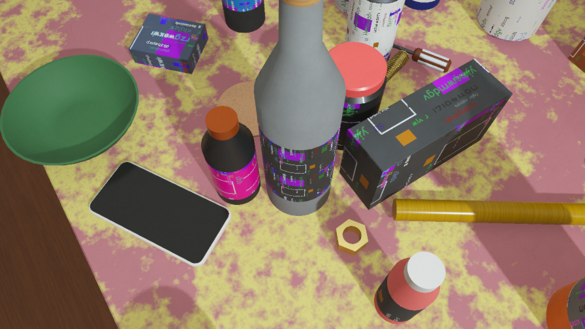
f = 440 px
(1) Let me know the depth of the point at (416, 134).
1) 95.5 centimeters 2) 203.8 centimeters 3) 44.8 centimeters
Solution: 3
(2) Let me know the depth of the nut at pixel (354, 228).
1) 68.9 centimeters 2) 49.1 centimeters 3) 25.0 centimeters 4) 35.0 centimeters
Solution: 2
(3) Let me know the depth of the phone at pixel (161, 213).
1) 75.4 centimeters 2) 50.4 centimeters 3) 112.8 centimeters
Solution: 2
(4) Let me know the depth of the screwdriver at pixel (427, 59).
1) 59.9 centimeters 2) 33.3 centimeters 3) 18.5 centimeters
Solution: 1
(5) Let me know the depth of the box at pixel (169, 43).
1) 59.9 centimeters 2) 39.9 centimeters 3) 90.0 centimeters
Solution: 1
